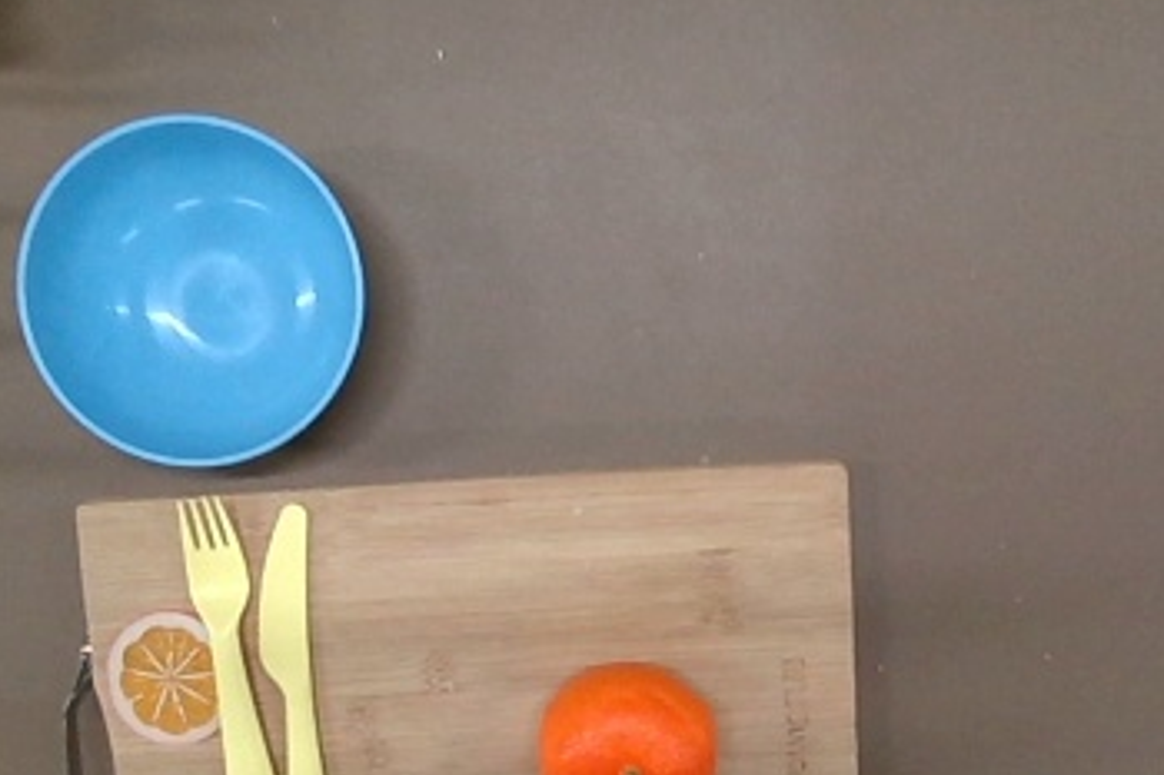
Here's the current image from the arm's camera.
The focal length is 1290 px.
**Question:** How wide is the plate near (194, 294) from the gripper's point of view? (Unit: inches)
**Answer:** 5.2 inches.

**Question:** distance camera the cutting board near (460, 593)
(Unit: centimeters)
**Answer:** 55.2 centimeters.

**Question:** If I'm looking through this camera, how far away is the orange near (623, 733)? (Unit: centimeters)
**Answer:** 50.4 centimeters.

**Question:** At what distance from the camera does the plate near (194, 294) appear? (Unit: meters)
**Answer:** 0.536 meters.

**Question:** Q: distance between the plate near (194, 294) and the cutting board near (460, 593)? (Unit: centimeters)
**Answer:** 16.7 centimeters.

